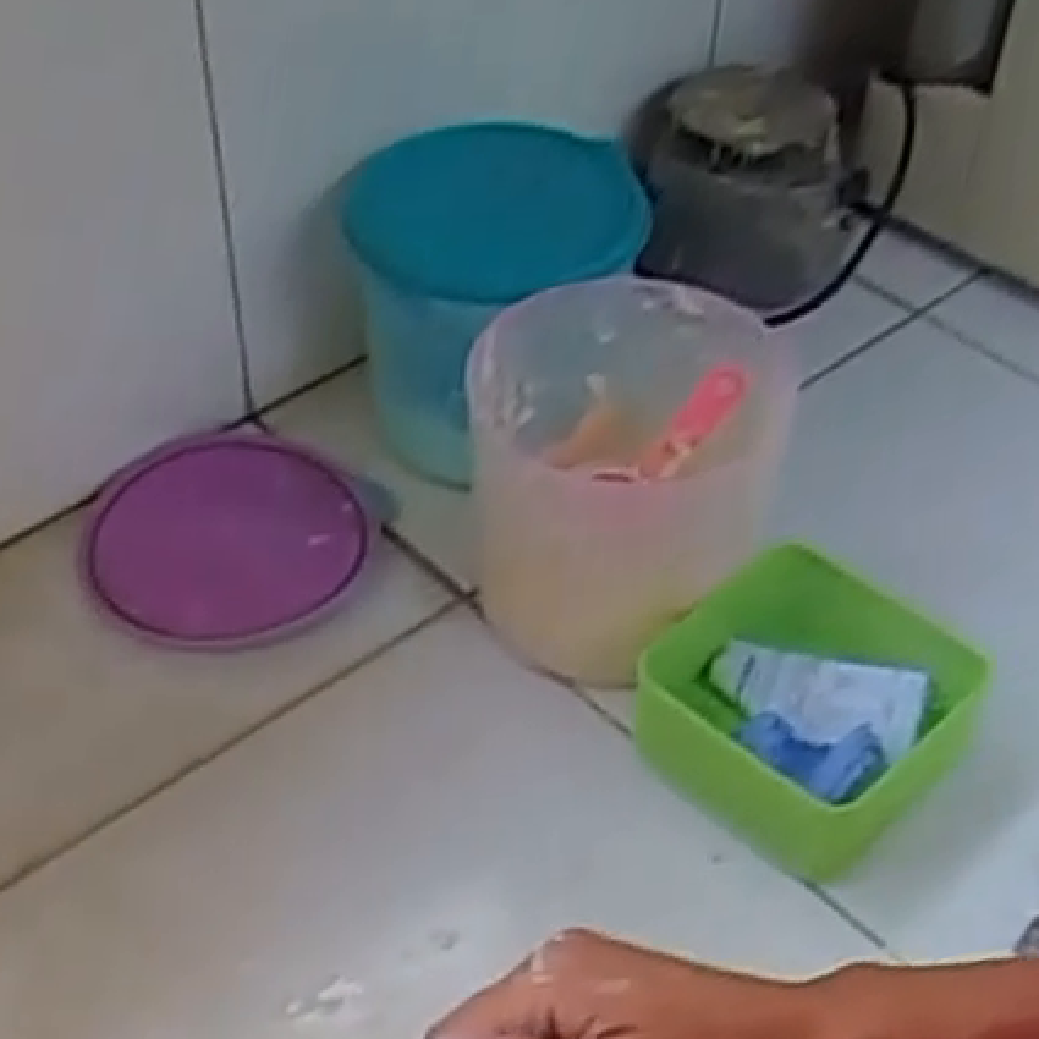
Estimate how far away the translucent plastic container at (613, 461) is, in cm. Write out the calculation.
Endpoints: (621, 275), (621, 688)
Actual size ≈ 21.9 cm
Apparent size = 688 − 275 = 413 px
Focal length ≈ 1560 px
Depth = focal length × actual size ÷ apparent size = 1560 × 21.9 ÷ 413 = 82.7 cm
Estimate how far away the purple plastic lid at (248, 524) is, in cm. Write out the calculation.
Endpoints: (84, 538), (374, 538)
Actual size ≈ 16.7 cm
Apparent size = 374 − 84 = 290 px
Depth = focal length × actual size ÷ apparent size = 1560 × 16.7 ÷ 290 = 89.8 cm
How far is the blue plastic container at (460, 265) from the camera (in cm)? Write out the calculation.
Endpoints: (464, 123), (464, 488)
Actual size ≈ 21.5 cm
Apparent size = 488 − 123 = 365 px
Depth = focal length × actual size ÷ apparent size = 1560 × 21.5 ÷ 365 = 91.9 cm
